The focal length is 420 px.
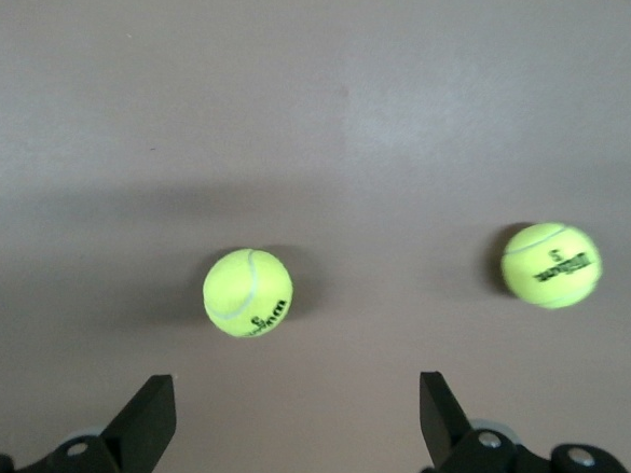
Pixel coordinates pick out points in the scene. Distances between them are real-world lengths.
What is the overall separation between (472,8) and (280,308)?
0.276 m

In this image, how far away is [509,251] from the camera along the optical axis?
328 millimetres

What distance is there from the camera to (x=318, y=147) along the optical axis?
33.8 centimetres

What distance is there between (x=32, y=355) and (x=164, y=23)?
0.980 feet

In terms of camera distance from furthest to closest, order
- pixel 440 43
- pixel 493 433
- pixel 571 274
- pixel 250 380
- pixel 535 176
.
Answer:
pixel 250 380, pixel 535 176, pixel 440 43, pixel 571 274, pixel 493 433

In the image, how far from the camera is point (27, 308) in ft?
1.168

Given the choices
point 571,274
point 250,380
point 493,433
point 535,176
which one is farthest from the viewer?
point 250,380

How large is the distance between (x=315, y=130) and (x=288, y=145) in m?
0.025

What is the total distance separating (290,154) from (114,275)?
0.179m

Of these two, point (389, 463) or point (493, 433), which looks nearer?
point (493, 433)

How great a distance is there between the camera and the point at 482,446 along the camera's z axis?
0.334ft

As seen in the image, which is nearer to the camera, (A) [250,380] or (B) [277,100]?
(B) [277,100]

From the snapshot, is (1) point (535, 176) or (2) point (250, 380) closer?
(1) point (535, 176)

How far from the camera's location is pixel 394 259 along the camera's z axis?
0.356 meters

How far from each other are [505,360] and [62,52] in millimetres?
450

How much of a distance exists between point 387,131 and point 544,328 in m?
0.225

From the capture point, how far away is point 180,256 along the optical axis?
0.352m

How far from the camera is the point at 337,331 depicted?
0.366 m

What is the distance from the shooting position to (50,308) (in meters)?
0.357

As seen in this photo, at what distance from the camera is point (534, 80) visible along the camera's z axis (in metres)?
0.330

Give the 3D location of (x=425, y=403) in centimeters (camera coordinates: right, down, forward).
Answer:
(3.7, 5.7, 14.1)

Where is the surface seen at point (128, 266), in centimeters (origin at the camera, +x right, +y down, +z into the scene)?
(-15.6, 2.5, 35.2)

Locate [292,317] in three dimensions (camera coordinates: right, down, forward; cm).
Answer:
(-2.0, 7.0, 36.3)
